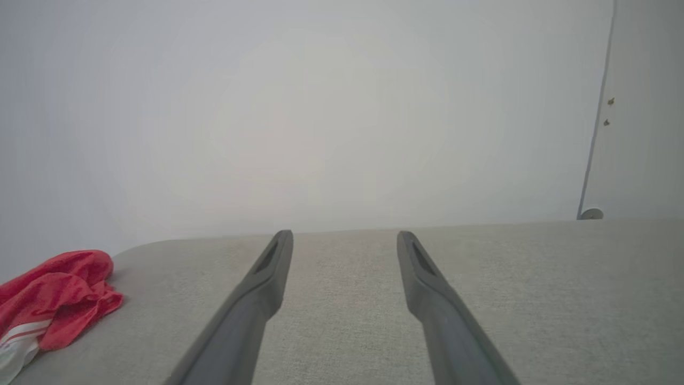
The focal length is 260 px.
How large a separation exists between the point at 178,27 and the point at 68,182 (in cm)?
54.5

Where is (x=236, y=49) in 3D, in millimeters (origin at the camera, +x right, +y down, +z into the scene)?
(-192, -259, 480)

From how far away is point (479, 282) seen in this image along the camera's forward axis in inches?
10.59

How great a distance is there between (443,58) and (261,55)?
1.042ft

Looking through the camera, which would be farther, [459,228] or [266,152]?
[266,152]

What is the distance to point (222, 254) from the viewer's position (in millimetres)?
441

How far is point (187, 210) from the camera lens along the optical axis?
640 millimetres

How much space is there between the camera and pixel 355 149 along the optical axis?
51.8 cm

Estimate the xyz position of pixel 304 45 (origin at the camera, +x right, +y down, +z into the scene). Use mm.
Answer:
(-64, -255, 458)

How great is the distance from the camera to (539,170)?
1.541 ft

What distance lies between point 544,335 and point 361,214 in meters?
0.390

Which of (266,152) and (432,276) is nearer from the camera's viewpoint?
(432,276)

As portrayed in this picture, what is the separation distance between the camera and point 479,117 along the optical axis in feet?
1.493

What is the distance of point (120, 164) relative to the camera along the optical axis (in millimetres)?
622

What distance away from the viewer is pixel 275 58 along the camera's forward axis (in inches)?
18.65

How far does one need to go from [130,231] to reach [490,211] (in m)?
0.887

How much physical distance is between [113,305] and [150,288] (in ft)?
0.159

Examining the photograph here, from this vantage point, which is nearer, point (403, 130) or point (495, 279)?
point (495, 279)

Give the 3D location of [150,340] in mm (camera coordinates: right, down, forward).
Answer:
(-213, 167, 287)

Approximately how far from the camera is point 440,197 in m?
0.526

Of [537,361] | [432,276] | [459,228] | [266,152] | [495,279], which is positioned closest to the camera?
[432,276]

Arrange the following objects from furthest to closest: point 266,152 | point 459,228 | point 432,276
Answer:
point 266,152 > point 459,228 > point 432,276

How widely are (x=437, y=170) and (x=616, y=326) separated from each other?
1.119 feet
